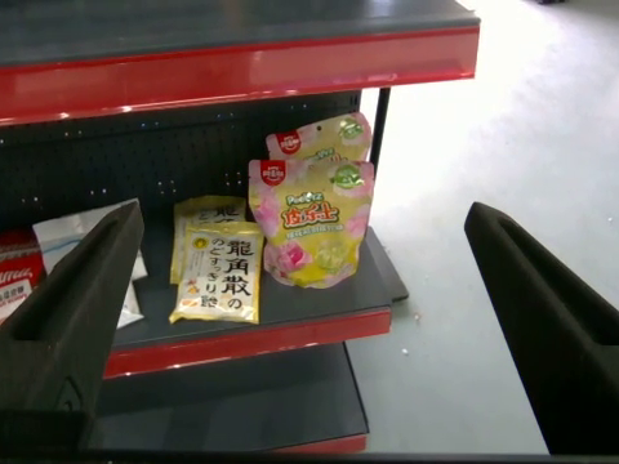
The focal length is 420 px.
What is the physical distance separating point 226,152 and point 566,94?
1976 mm

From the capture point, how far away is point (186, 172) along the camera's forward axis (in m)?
0.765

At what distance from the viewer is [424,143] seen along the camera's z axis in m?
1.793

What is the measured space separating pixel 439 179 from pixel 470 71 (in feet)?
4.430

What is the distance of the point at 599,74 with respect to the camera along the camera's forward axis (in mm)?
2250

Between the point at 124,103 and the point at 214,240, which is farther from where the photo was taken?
the point at 214,240

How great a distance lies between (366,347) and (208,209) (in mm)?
653

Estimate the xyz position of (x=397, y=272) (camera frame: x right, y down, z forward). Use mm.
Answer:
(273, 130, 1366)

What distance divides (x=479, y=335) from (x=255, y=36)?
1146 millimetres

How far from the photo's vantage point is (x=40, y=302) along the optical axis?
0.080 meters

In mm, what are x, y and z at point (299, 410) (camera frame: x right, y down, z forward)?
(-23, 403, 955)

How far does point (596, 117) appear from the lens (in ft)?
6.585

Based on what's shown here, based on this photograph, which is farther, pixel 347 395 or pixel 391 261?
pixel 391 261

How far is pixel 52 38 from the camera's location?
31.7cm

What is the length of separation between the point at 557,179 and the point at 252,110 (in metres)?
1.438

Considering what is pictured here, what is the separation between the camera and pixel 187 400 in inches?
37.30

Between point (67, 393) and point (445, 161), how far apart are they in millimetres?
1780

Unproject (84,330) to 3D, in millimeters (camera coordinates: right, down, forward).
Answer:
(-46, 20, 83)

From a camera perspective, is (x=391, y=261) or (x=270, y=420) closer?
(x=270, y=420)

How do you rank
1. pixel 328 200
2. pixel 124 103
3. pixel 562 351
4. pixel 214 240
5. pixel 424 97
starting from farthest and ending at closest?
pixel 424 97
pixel 214 240
pixel 328 200
pixel 124 103
pixel 562 351

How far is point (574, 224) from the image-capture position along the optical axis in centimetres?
156.3

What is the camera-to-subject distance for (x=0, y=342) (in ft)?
0.231

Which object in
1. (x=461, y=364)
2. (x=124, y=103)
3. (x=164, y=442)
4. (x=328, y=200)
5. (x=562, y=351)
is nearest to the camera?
(x=562, y=351)
